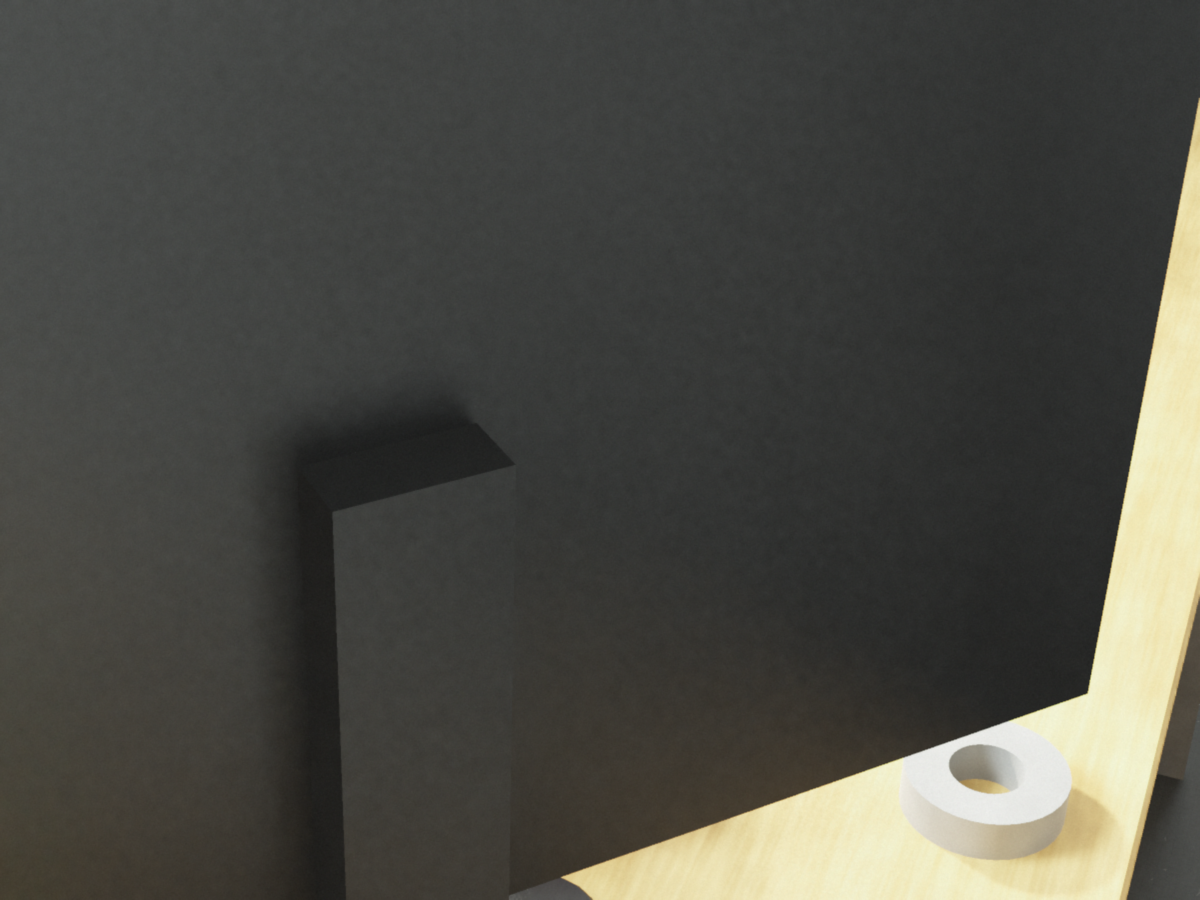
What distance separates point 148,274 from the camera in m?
0.567

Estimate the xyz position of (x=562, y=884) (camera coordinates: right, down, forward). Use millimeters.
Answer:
(-15, 169, 869)

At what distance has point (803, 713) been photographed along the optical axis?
0.775 meters

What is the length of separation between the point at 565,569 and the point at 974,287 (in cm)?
16.0

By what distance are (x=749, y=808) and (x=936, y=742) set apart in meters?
0.081

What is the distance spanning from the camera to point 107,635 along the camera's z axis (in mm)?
615

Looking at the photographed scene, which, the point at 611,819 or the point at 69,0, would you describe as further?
the point at 611,819

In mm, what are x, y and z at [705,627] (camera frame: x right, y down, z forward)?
(34, 58, 730)

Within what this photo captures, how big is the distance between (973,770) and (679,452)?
32.0 centimetres

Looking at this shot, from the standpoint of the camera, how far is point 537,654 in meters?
0.699

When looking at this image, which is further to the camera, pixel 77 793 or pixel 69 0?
pixel 77 793

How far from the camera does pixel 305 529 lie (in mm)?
623

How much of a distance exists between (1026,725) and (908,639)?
218 mm

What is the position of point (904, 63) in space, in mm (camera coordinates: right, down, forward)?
(89, -113, 655)

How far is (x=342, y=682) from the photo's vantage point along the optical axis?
2.065 ft

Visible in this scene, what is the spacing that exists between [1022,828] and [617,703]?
24.6cm

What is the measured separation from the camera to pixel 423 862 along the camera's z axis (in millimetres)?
680

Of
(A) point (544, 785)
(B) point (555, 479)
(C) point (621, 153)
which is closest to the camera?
(C) point (621, 153)

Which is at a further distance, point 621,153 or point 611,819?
point 611,819

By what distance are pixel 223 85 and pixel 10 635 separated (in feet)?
0.530

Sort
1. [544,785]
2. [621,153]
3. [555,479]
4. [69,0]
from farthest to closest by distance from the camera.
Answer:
[544,785]
[555,479]
[621,153]
[69,0]

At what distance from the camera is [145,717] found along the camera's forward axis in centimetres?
63.5

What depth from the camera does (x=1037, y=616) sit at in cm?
81.2
